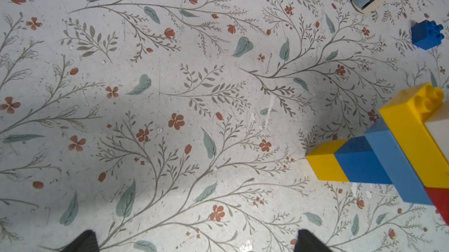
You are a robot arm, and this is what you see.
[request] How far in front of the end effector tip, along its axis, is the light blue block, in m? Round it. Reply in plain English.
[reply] Looks like 0.07 m.
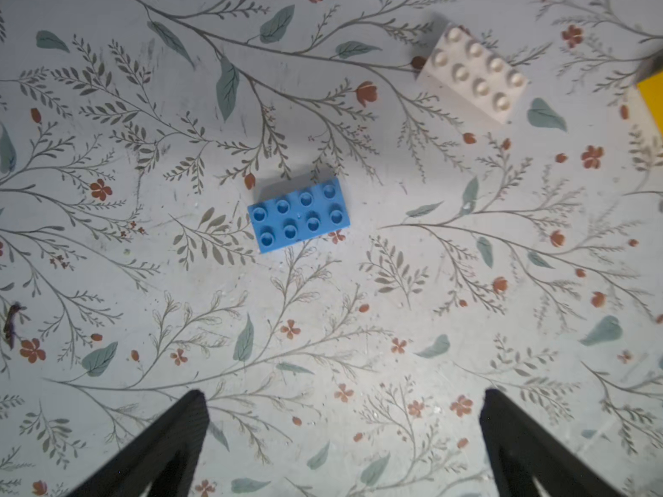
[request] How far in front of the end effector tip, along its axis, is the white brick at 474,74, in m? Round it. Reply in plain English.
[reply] Looks like 0.15 m.
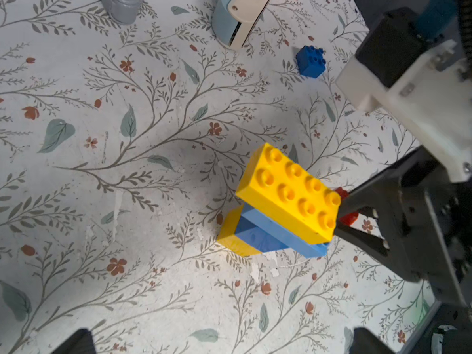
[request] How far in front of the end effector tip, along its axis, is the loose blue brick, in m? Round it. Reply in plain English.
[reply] Looks like 0.34 m.
